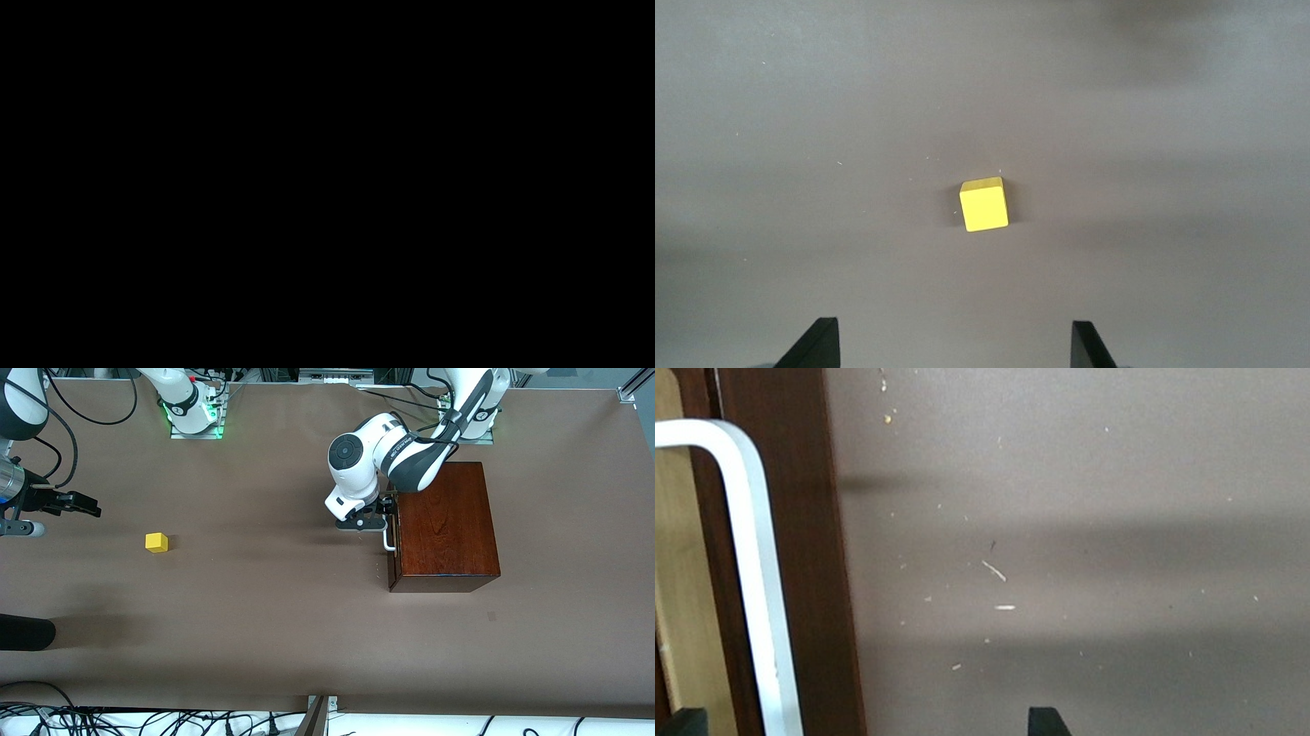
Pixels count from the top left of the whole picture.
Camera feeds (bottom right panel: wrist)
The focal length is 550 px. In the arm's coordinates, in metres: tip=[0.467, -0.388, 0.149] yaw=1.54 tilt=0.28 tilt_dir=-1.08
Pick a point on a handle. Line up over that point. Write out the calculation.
Handle: at (766, 644)
Where the gripper would land: (951, 569)
Error right in the image ≈ -0.032 m
Error up in the image ≈ 0.024 m (as if seen from straight overhead; perspective puts the point's pixel below the landing spot)
Image right, in the arm's axes = (cos(yaw), sin(yaw)) = (cos(1.54), sin(1.54)) = (0.031, 1.000)
Image up, in the arm's axes = (-sin(yaw), cos(yaw)) = (-1.000, 0.031)
Move = error right × image right + error up × image up = -0.032 × (0.031, 1.000) + 0.024 × (-1.000, 0.031) = (-0.025, -0.031) m
New position = tip + move = (0.467, -0.388) + (-0.025, -0.031) = (0.442, -0.419) m
Length of the move = √((-0.025)² + (-0.031)²) = 0.040 m
Lined up before the move (within 0.02 m)? 0.040 ≥ 0.02, so no
